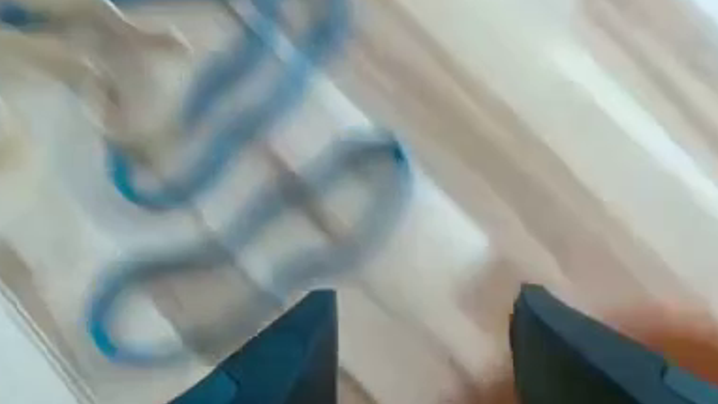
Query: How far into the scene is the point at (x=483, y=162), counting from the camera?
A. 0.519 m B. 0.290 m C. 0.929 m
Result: B
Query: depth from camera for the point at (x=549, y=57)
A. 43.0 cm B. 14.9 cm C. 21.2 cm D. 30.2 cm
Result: D
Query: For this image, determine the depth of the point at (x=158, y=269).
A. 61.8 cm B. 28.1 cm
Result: B
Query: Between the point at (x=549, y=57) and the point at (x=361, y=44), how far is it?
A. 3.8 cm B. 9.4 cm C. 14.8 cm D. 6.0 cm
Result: B
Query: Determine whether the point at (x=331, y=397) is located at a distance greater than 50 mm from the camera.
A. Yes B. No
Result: A
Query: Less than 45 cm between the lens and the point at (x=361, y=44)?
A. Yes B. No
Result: A
